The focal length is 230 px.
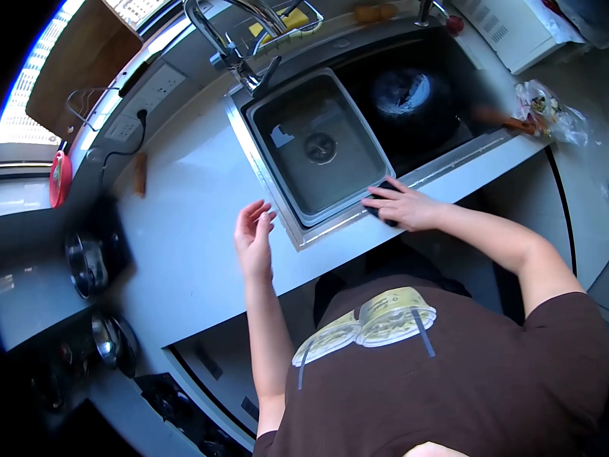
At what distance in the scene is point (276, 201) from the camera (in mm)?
538

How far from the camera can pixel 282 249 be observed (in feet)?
1.796

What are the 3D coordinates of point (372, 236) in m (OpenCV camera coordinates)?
(0.149, 0.017, 0.497)

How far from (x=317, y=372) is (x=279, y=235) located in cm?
37.3

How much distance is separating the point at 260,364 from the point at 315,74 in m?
0.633

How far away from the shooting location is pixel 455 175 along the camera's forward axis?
462mm

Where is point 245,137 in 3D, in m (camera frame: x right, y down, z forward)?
(-0.149, -0.219, 0.532)

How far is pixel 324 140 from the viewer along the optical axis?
616mm

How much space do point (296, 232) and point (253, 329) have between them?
251 mm

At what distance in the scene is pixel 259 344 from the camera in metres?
0.339

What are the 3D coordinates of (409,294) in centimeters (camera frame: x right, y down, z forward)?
(11.0, 7.1, 22.4)

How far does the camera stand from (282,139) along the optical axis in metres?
0.796

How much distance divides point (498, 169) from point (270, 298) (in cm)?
62.3

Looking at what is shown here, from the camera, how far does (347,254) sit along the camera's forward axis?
0.514m

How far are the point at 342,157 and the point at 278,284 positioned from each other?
1.216 ft

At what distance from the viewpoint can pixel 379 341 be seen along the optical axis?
194 millimetres

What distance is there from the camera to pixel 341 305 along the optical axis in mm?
394
